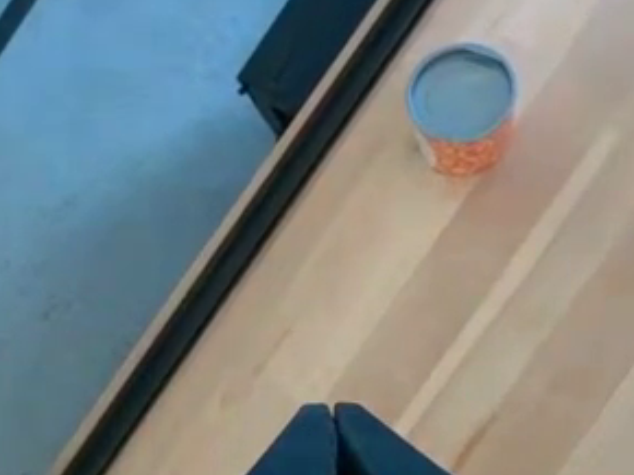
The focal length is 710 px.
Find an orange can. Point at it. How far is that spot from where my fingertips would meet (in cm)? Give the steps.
Where the fingertips would meet: at (327, 435), depth: about 11.0 cm
Orange can: at (462, 88), depth: about 42.9 cm
Forward = object depth - fingertip depth = 42.9 - 11.0 = 31.9 cm
Right of the fingertips: about 11.2 cm
Down from the fingertips: about -15.4 cm
Total distance = sqrt(forward^2 + right^2 + down^2) = sqrt(31.9^2 + 11.2^2 + (-15.4)^2) = 37.2 cm
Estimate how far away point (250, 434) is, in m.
0.484
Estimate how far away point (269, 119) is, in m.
1.019
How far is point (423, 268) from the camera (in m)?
0.470
